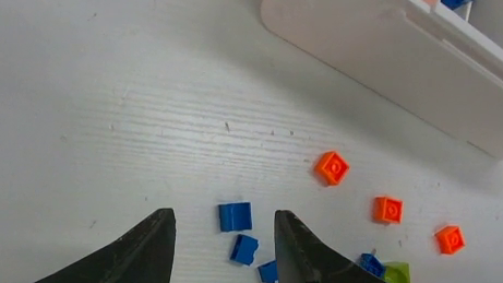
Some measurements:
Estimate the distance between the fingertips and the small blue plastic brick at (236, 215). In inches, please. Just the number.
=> 3.7
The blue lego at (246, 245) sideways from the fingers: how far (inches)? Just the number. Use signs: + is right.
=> 0.2
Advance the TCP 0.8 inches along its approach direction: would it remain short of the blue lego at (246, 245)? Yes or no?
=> yes
